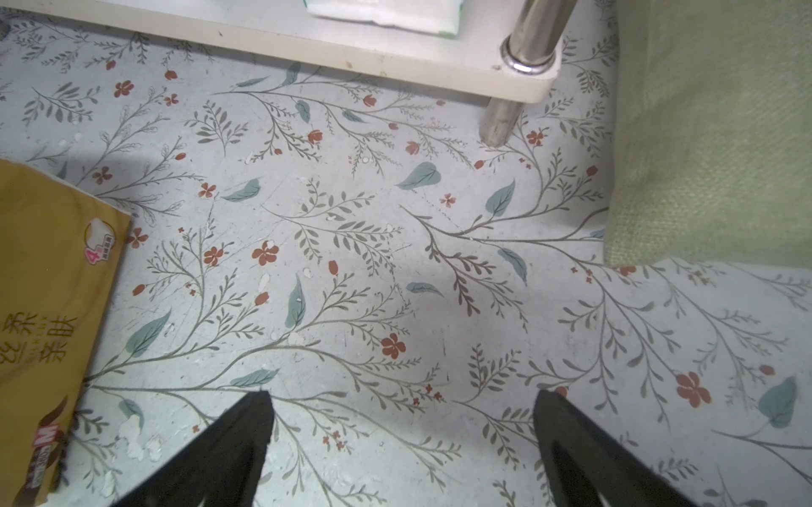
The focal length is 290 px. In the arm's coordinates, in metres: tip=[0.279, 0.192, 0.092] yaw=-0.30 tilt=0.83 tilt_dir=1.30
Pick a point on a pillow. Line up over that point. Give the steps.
Pillow: at (711, 197)
Where the gripper would land: (408, 391)
Error right in the image ~ 0.124 m
Error up in the image ~ 0.073 m
Image right, in the arm's axes = (cos(yaw), sin(yaw)) = (cos(-0.30), sin(-0.30)) = (0.955, -0.296)
Image up, in the arm's axes = (-sin(yaw), cos(yaw)) = (0.296, 0.955)
Move = error right * image right + error up * image up = 0.124 * (0.955, -0.296) + 0.073 * (0.296, 0.955) = (0.140, 0.033) m
Goal = tip + move = (0.279, 0.192) + (0.140, 0.033) = (0.419, 0.225) m
Distance to move = sqrt(0.140**2 + 0.033**2) = 0.144 m
Lined up already (within 0.02 m)? 0.144 >= 0.02, so no
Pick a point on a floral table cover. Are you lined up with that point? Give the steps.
Floral table cover: at (362, 265)
Where the gripper would land: (408, 391)
Error right in the image ~ -0.031 m
Error up in the image ~ 0.074 m
Image right, in the arm's axes = (cos(yaw), sin(yaw)) = (cos(-0.30), sin(-0.30)) = (0.955, -0.296)
Image up, in the arm's axes = (-sin(yaw), cos(yaw)) = (0.296, 0.955)
Move = error right * image right + error up * image up = -0.031 * (0.955, -0.296) + 0.074 * (0.296, 0.955) = (-0.008, 0.080) m
Goal = tip + move = (0.279, 0.192) + (-0.008, 0.080) = (0.271, 0.272) m
Distance to move = sqrt((-0.008)**2 + 0.080**2) = 0.080 m
Lined up (within 0.02 m)? 0.080 >= 0.02, so no
